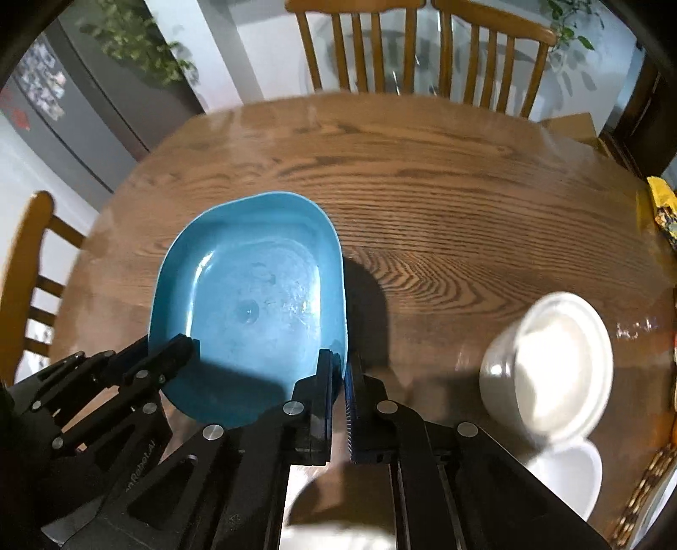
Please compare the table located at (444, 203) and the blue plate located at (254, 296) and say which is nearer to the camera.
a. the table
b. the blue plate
b. the blue plate

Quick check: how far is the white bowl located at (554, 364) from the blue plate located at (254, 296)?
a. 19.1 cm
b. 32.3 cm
a. 19.1 cm

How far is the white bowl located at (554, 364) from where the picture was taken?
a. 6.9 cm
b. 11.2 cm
b. 11.2 cm

